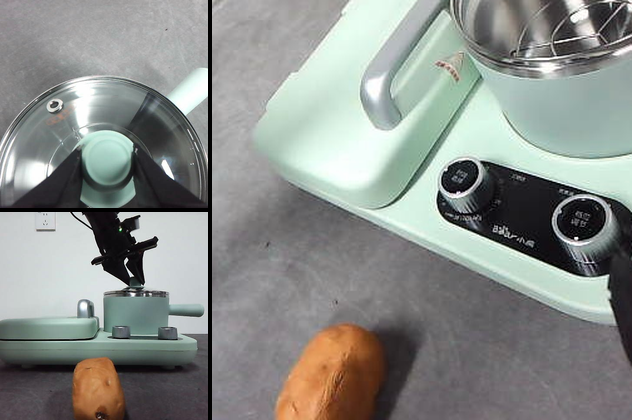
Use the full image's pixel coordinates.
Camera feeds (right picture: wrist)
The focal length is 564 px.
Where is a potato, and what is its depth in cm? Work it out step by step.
Position in the image: (333, 382)
Opposite edges: (290, 373), (375, 403)
Size in the image = √((375 - 290)² + (403 - 373)²) = 90 px
Actual size ≈ 5.9 cm
Depth = focal length × actual size / size in the image = 564 × 5.9 / 90 = 37.0 cm
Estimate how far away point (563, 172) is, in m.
0.357
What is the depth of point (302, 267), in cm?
49.0
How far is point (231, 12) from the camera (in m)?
0.882
